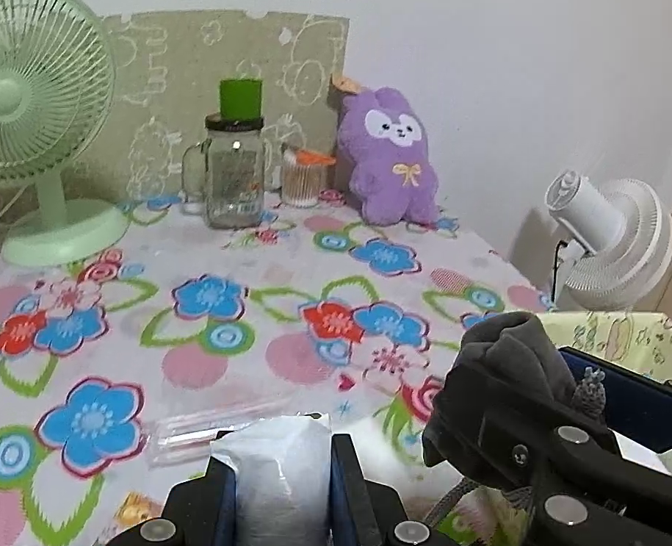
**Can you tell me which is farther away, the surface at [280, 269] or the surface at [139, 309]?**
the surface at [280, 269]

**Let me know the depth of the surface at [537, 304]. Give it in centimetres.**
49.5 cm

**Looking at this photo, what's the depth of the surface at [14, 295], in centimetres?**
39.1 cm

**Report the depth value at the surface at [39, 371]. Give it in centimetres.**
30.7 cm

**From this vantage point, how far off is the surface at [406, 153], in centimetres?**
62.0 cm

**Is the separation between the surface at [218, 251] and the camera under 30 cm?**
no

